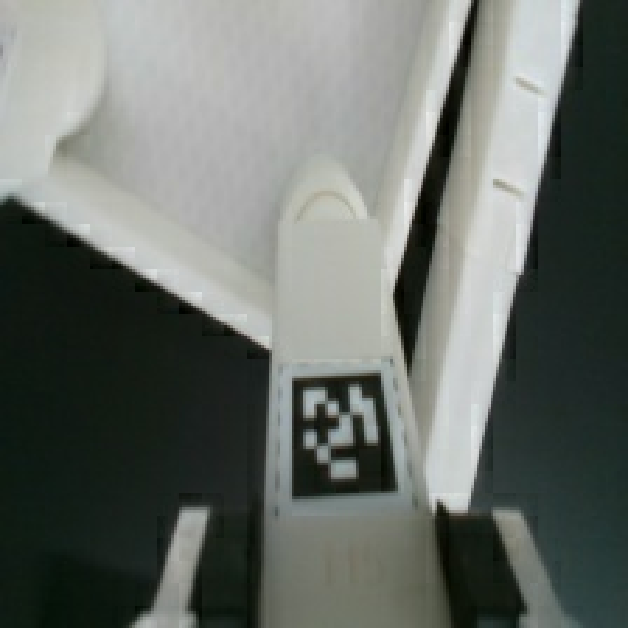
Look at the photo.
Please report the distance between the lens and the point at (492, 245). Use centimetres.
It's about 15.7 cm away.
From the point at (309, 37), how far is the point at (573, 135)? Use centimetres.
Looks like 11.1 cm.
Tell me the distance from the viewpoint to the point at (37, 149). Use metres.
Looks like 0.146 m.
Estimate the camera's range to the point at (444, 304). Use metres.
Depth: 0.169 m.
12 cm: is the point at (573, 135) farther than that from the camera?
Yep
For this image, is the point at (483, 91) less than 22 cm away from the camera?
Yep
